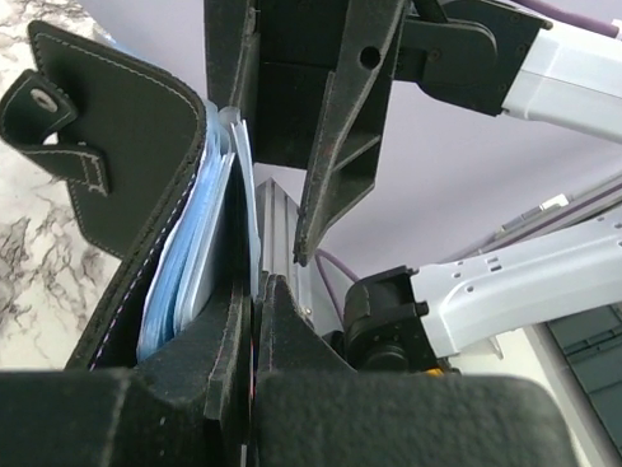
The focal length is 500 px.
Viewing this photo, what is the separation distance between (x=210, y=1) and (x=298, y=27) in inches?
1.49

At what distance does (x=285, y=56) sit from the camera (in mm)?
214

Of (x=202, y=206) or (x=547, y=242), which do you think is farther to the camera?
(x=547, y=242)

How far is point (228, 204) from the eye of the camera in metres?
0.132

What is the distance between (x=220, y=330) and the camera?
99 millimetres

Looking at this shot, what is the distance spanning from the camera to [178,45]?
56.3 centimetres

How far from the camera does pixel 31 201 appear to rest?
12.46 inches

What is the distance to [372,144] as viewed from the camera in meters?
0.220

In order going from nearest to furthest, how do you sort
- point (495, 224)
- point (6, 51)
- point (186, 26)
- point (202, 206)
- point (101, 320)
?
point (101, 320)
point (202, 206)
point (6, 51)
point (186, 26)
point (495, 224)

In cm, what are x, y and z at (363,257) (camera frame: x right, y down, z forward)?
(8.0, 3.7, 78.5)

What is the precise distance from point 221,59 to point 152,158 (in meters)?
0.057

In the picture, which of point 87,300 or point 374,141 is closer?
point 374,141

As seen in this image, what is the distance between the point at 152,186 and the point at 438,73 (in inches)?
7.14

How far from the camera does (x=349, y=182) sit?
0.226 metres

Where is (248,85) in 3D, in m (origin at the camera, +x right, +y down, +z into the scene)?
(-0.025, -0.059, 0.198)

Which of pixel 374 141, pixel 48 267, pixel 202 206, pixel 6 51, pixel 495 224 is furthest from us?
pixel 495 224

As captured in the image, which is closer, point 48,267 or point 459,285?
point 48,267

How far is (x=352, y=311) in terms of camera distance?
0.428 metres

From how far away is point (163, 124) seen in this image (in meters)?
0.145

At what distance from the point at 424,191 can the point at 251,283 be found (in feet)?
2.003

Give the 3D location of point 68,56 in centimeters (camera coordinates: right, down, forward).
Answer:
(-7.4, -5.4, 14.6)

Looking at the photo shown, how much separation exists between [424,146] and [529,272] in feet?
1.062

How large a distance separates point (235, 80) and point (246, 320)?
0.346 feet
